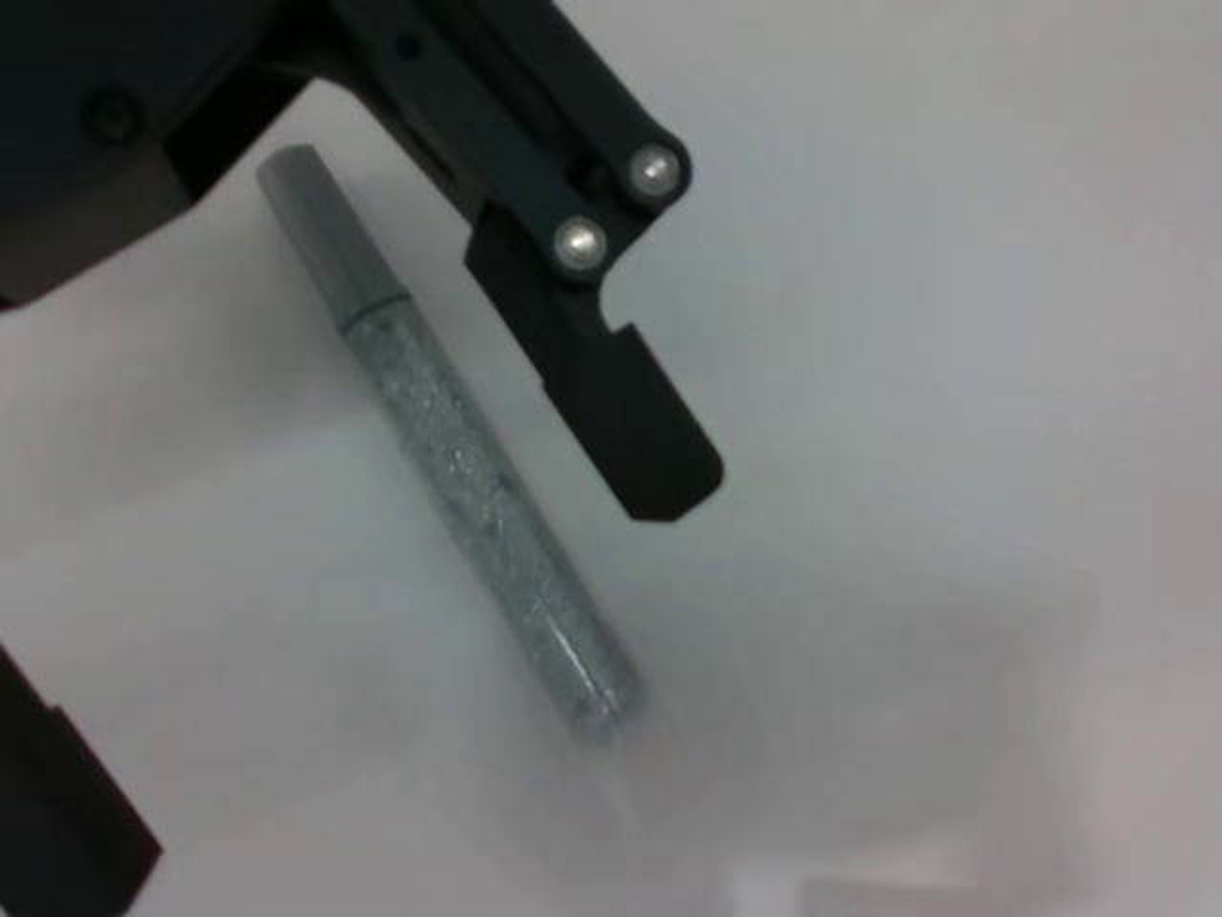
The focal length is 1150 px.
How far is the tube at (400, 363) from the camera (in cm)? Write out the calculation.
Real span ≈ 11.3 cm
Edges: (275, 152), (617, 726)
Span in the image = √((617 − 275)² + (726 − 152)²) = 668 px
Distance = focal length × real span / span in the image = 1150 × 11.3 / 668 = 19.5 cm
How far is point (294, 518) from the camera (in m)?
0.201
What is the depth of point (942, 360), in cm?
21.0
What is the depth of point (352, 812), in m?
0.193
